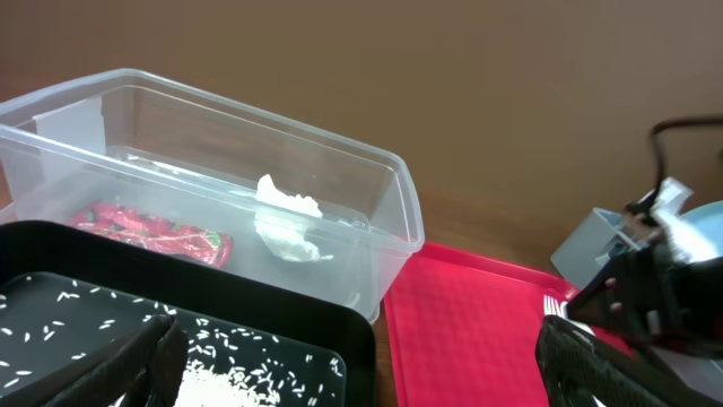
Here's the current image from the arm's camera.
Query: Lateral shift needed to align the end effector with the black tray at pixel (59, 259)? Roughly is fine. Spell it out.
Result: Left by twenty-two centimetres
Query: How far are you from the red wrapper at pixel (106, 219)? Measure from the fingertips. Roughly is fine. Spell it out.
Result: Twenty-nine centimetres
